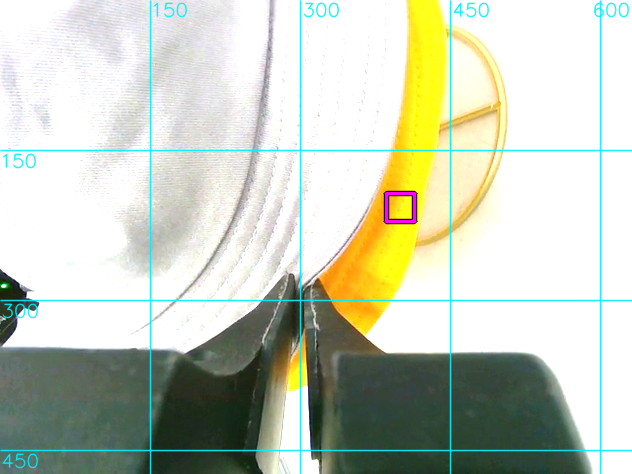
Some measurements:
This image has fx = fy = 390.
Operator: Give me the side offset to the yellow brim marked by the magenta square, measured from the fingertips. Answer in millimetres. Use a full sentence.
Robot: The TCP must translate sideways to align with the yellow brim marked by the magenta square, by 37 millimeters to the right.
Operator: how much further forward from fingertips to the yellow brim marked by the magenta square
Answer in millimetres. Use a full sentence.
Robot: The forward distance from the fingertips along the gripper's axis to the yellow brim marked by the magenta square is 20 millimeters.
